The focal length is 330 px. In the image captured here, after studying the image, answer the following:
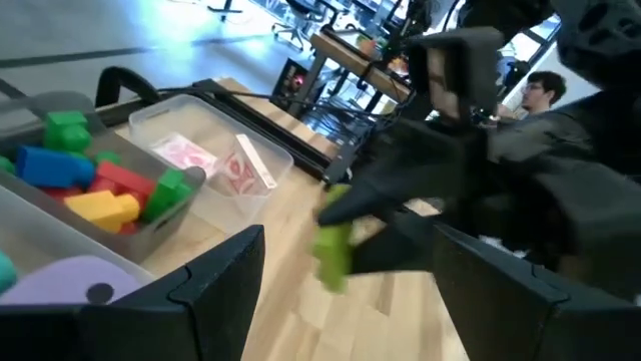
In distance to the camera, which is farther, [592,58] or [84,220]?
[84,220]

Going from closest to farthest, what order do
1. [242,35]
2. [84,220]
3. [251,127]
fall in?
1. [84,220]
2. [251,127]
3. [242,35]

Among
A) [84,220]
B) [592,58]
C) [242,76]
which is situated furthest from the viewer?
[242,76]

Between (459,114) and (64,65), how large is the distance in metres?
2.49

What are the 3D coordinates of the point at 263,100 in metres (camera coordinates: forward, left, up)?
(0.807, 0.146, 0.206)

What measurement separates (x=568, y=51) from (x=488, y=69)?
0.389 ft

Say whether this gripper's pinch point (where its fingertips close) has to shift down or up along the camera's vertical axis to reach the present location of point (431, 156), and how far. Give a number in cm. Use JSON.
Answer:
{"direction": "up", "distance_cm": 3.3}

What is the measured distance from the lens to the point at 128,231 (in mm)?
319

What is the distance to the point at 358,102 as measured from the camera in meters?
3.27

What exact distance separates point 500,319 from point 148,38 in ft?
10.82

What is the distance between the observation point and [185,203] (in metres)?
0.36

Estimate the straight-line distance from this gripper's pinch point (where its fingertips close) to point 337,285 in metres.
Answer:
0.07

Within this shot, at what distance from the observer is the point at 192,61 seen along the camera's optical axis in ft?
9.11

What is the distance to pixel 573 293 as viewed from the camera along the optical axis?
62mm

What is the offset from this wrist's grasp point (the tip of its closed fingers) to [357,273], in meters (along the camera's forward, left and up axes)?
(0.075, -0.010, -0.032)

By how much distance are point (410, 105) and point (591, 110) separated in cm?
33.9

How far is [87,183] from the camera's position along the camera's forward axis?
13.12 inches

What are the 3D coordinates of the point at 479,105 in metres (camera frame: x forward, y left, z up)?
(0.156, -0.076, 0.038)

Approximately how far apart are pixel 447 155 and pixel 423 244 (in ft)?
0.19

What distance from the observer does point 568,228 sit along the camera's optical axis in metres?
0.14

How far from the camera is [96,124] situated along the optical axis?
1.264 feet

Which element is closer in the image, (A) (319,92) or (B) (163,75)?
(B) (163,75)

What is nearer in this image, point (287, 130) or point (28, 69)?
point (287, 130)

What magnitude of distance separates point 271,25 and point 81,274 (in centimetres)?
501.6

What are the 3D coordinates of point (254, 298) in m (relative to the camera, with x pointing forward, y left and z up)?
(0.094, 0.020, -0.033)

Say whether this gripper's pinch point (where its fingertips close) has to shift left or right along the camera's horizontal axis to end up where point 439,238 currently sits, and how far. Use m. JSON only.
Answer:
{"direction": "right", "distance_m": 0.026}

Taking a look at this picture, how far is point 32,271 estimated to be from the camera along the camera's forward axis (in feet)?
0.95
